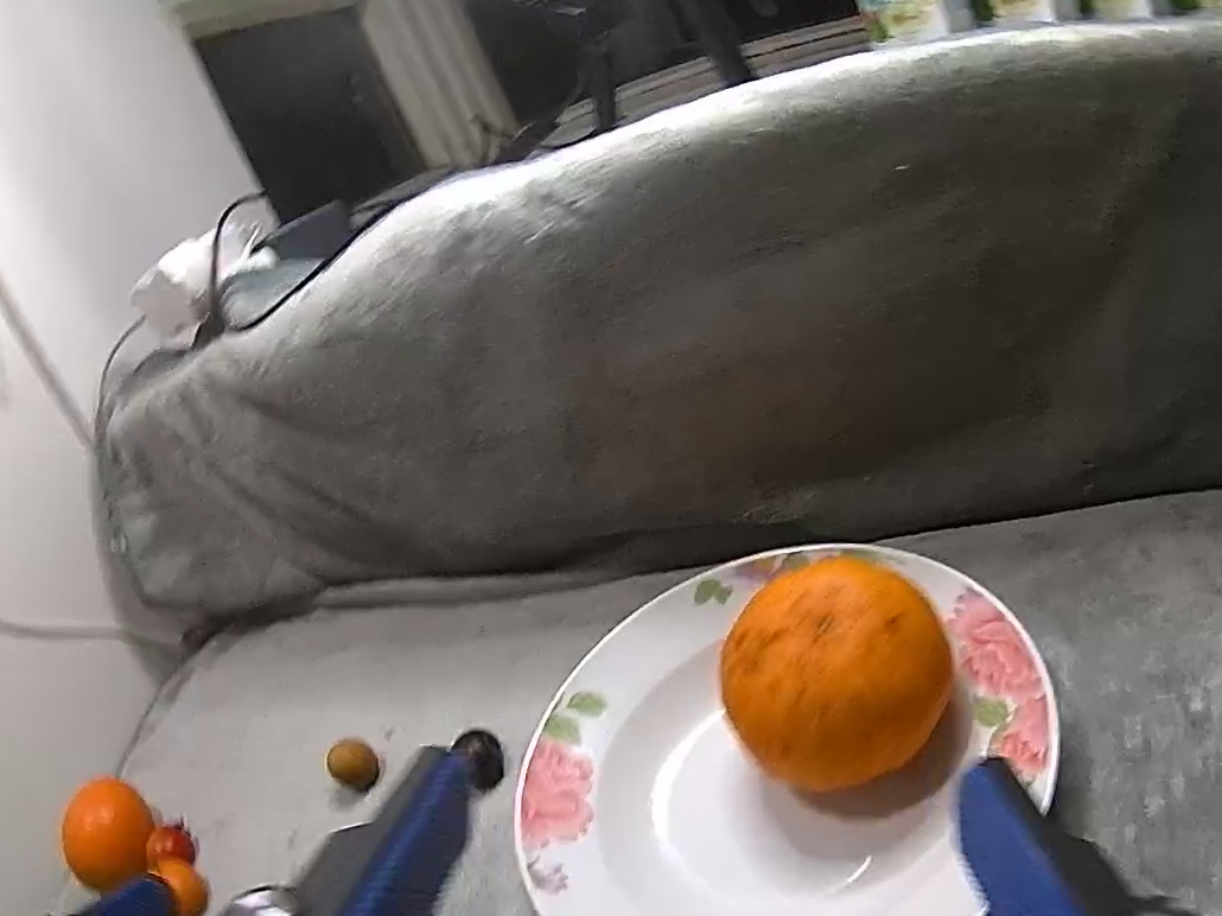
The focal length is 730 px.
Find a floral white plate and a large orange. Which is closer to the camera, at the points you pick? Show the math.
Floral white plate: pixel (689, 864), depth ≈ 22.9 cm
Large orange: pixel (837, 672), depth ≈ 20.1 cm
Depths: 20.1 < 22.9
Closer to the camera: large orange
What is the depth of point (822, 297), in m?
0.249
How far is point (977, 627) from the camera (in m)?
0.232
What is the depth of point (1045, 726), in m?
0.191
